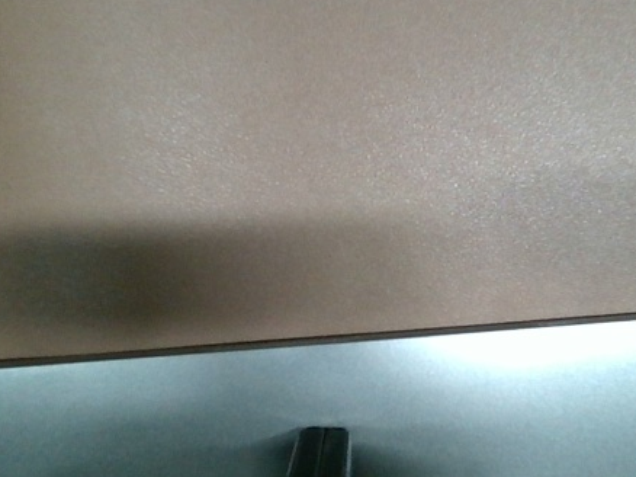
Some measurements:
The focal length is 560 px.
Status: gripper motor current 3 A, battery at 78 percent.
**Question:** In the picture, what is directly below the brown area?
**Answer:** A smooth silvery surface is directly below the brown area.

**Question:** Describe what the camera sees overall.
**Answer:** A plain brown, slightly textured surface fills most of the view, with a soft shadow across it. Below its dark edge is a smooth silvery surface with a bright reflection on the right. A small black piece, probably part of the gripper, pokes in at the bottom.

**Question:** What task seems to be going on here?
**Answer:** Unclear; nothing is visibly being handled

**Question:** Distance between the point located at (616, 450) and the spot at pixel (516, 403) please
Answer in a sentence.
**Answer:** It comes to 34 millimeters.

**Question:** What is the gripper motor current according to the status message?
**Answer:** 3 A

